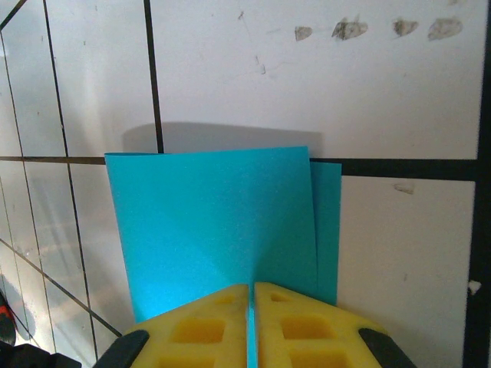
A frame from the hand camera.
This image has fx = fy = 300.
The teal paper at (210, 221) sits 2.7 cm from the gripper's fingertips.
